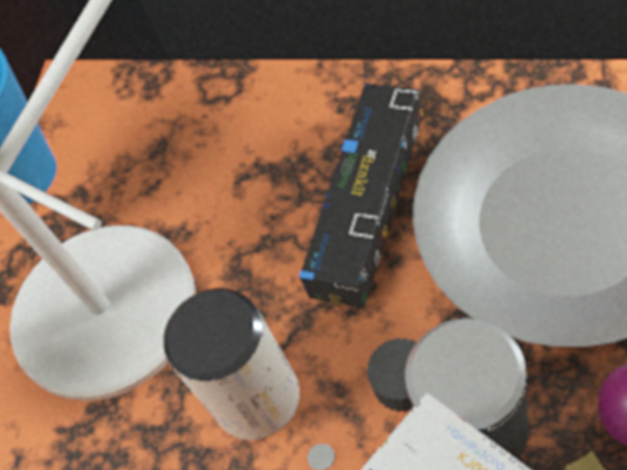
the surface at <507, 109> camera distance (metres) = 0.809
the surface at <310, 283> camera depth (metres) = 0.754
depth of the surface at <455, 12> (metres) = 1.126
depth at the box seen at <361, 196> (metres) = 0.774
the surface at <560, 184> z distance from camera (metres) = 0.782
